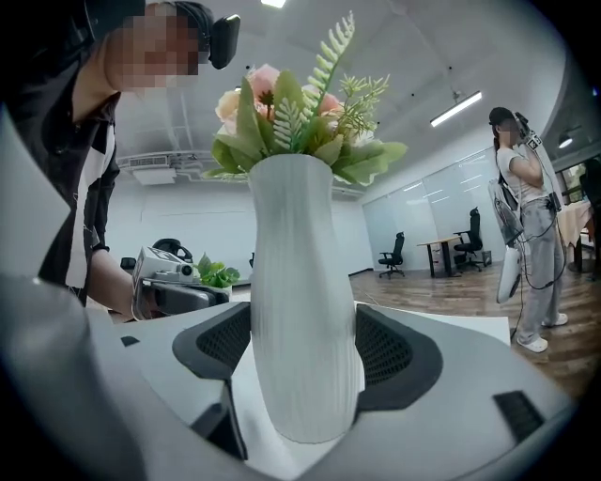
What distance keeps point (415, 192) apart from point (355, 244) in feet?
7.94

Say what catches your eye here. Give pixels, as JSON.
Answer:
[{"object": "ribbed white vase", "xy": [302, 310]}, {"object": "person", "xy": [526, 235]}]

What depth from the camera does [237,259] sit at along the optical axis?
9.837 ft

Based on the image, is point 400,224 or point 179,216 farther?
point 400,224

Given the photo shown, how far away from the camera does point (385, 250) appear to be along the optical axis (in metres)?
4.18

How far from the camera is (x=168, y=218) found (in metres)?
2.53

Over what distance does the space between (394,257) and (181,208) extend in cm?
526.6

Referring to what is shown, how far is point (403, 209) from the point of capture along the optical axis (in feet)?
11.77

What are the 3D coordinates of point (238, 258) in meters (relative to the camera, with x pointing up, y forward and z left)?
(-0.510, 3.015, 1.390)

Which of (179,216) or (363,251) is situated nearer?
(179,216)

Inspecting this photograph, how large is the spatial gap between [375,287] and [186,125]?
196.14 inches

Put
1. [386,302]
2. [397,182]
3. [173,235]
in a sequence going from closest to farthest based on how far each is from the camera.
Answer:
[386,302], [173,235], [397,182]

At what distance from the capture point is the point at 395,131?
2.75 meters

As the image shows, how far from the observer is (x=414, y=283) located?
2.36 m

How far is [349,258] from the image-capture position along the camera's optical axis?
435.1cm

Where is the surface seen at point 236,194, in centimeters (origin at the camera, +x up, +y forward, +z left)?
(101.1, 324.2, 159.1)

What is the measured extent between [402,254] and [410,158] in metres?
2.78

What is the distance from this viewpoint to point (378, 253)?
173.15 inches
